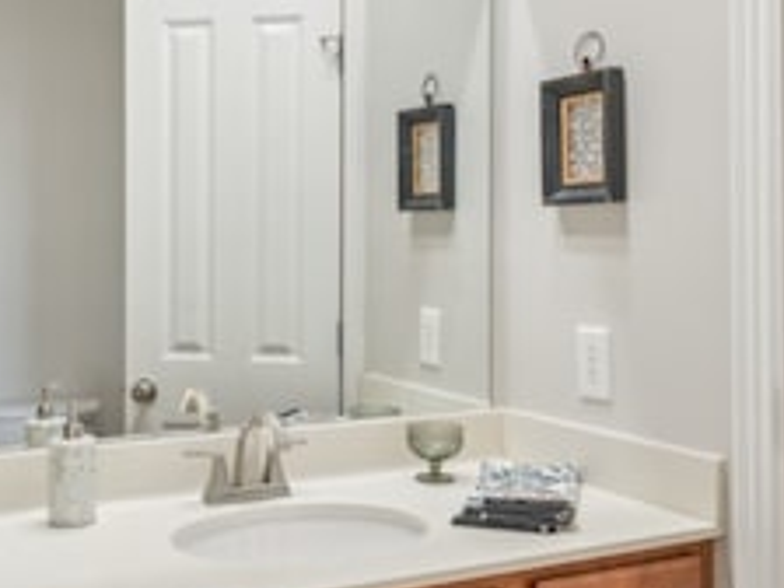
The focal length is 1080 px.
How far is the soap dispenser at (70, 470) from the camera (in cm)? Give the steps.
Edge pixels: (73, 412), (72, 529)
True span ≈ 18.6 cm
Span in the image = √((73 − 72)² + (529 − 412)²) = 117 px
Depth = focal length × true span / span in the image = 1080 × 18.6 / 117 = 171.7 cm
